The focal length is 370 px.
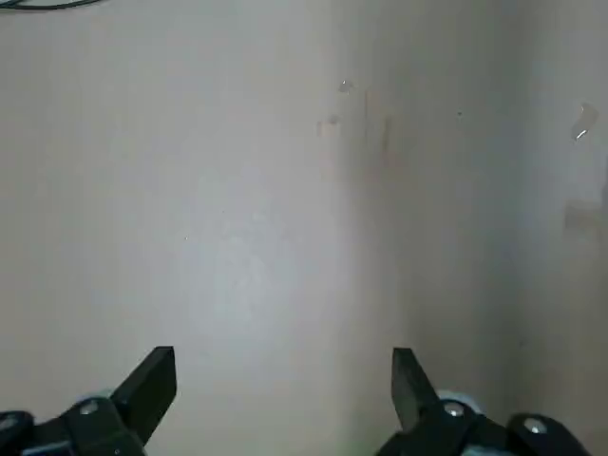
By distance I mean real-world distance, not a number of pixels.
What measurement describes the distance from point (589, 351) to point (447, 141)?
0.41m

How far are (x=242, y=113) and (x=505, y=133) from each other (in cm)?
39.2

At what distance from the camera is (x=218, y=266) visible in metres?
0.58

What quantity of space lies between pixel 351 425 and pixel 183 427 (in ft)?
0.94

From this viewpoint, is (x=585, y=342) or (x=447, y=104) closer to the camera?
(x=447, y=104)

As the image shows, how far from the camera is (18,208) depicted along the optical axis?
0.57m

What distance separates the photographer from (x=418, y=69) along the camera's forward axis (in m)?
0.53

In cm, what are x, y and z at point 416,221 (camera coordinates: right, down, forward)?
(17.0, -1.8, 56.6)

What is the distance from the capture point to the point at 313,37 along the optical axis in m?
0.53

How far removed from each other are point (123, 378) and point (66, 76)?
1.585ft

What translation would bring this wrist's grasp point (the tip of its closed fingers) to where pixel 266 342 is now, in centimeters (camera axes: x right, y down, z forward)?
(-5.5, 12.6, 44.1)

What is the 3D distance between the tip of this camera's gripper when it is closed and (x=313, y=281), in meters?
0.43

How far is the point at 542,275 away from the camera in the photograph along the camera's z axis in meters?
0.57

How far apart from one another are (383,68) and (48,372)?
0.73 m

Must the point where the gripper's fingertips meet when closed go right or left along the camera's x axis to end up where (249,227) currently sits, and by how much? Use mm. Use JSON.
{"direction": "left", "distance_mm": 79}

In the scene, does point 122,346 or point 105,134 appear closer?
point 105,134

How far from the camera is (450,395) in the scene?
2.007ft

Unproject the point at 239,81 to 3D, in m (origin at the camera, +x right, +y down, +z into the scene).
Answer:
(-0.096, -0.223, 0.538)

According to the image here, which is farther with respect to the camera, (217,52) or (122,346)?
(122,346)

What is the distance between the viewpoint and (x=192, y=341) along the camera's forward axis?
0.60 m

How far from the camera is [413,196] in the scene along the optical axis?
561 millimetres

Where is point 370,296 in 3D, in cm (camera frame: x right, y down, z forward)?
(10.3, 10.1, 58.4)

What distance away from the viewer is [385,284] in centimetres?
58.1

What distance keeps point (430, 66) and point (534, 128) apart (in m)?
0.18

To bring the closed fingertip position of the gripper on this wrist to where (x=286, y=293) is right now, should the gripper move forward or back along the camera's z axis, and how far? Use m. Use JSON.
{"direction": "forward", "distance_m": 0.429}
